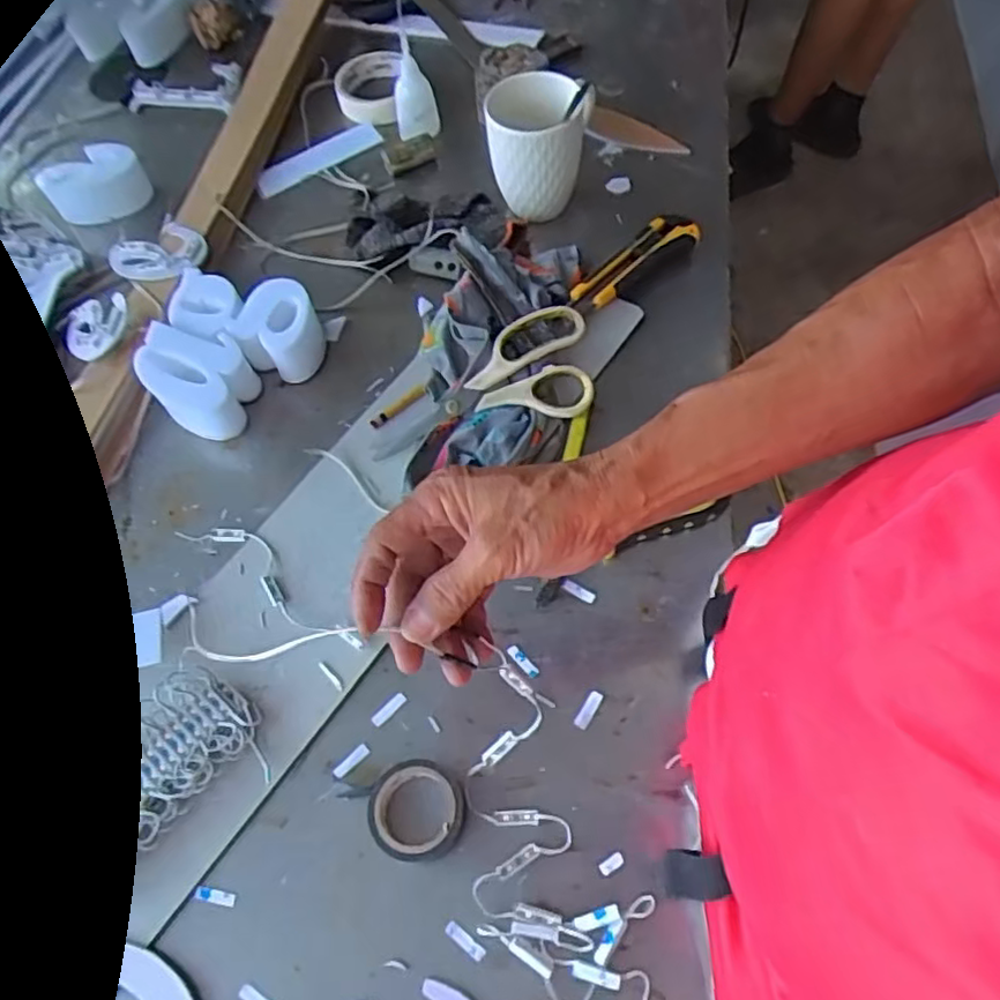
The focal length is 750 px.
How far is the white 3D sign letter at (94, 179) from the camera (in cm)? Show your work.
Edge pixels: (53, 207), (140, 161)
Real span ≈ 9.8 cm
Span in the image = √((140 - 53)² + (207 - 161)²) = 98 px
Distance from the camera = focal length × real span / span in the image = 750 × 9.8 / 98 = 75.0 cm
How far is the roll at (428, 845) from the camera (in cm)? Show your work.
Edge pixels: (416, 759), (416, 862)
Real span ≈ 6.2 cm
Span in the image = 862 - 759 = 103 px
Distance from the camera = focal length × real span / span in the image = 750 × 6.2 / 103 = 45.1 cm
